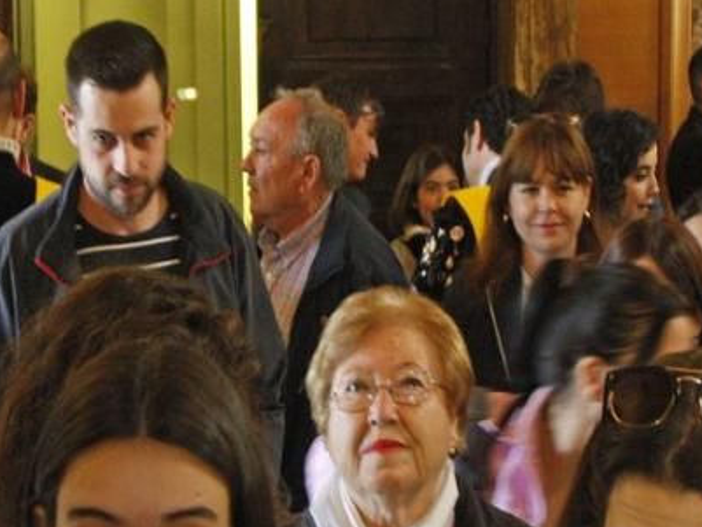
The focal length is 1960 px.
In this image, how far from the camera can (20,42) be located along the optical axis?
8313 mm

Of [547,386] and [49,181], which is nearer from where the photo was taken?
[547,386]

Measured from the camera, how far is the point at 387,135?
27.6 ft

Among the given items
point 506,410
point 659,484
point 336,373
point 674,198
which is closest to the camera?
point 659,484

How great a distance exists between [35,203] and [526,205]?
1.10 metres

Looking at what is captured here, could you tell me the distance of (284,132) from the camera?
4.94 metres

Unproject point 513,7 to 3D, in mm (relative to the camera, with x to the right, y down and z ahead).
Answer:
(682, -1071, 8272)

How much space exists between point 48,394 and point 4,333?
1.92 metres

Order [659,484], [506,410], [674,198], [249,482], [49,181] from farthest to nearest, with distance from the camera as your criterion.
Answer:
[674,198]
[49,181]
[506,410]
[659,484]
[249,482]

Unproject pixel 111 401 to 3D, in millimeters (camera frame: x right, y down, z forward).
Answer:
(-217, 125, 1761)

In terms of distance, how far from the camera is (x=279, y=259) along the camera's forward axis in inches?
193

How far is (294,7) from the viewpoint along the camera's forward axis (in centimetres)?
839

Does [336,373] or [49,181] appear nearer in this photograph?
[336,373]

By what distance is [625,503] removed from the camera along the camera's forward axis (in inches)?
84.3

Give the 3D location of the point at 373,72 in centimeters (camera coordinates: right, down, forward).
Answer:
(10, -81, 839)

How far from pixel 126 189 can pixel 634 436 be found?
1946 mm

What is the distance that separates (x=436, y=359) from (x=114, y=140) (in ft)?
3.99

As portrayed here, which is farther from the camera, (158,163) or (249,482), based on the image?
(158,163)

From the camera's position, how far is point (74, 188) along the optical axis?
3.95 metres

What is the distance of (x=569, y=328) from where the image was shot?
3.44 metres

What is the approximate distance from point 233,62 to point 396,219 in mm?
5447

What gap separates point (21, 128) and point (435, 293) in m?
1.13

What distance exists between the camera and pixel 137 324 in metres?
1.93
